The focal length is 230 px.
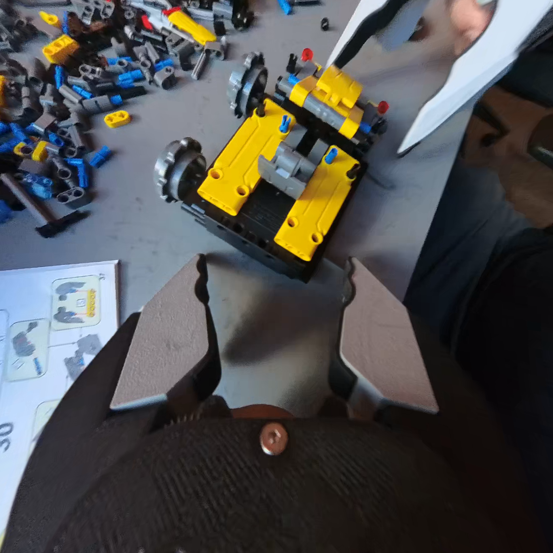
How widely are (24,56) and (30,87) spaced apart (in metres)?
0.029

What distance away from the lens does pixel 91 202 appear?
0.150m

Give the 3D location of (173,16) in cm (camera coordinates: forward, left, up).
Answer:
(18.0, 8.0, 20.1)

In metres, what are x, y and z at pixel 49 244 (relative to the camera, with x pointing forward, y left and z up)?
(0.140, 0.138, 0.020)

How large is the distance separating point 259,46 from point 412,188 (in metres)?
0.175

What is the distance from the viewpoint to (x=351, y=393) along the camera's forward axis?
6.9cm

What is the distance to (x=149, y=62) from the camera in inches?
6.69

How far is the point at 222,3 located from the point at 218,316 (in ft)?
0.843

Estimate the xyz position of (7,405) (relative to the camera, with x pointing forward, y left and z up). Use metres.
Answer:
(0.118, 0.137, -0.065)

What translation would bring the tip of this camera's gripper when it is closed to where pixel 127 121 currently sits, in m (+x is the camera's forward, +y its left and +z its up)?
(0.012, 0.105, 0.095)

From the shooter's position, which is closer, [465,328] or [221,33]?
[221,33]

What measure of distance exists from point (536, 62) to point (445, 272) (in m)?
0.812

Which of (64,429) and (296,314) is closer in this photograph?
(64,429)

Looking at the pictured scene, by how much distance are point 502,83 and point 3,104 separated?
1.081 m

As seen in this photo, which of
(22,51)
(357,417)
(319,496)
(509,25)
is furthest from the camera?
(22,51)

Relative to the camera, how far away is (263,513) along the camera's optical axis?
40mm

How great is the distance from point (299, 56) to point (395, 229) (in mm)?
170

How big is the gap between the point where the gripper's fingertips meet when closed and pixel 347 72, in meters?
0.183

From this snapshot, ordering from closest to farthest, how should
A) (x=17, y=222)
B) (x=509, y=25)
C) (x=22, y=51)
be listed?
(x=509, y=25), (x=17, y=222), (x=22, y=51)

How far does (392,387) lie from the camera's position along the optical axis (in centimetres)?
6.4

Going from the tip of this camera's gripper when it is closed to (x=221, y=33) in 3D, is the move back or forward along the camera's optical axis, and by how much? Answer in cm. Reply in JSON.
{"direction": "forward", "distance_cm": 3.9}

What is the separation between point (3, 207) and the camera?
13.6 cm

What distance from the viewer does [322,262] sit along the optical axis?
16.3 cm

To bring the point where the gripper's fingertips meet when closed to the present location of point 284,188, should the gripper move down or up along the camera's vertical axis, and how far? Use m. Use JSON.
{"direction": "up", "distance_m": 0.032}

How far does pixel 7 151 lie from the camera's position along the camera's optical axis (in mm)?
145

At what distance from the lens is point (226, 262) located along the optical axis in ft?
0.503

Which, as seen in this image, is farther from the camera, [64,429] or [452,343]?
[452,343]
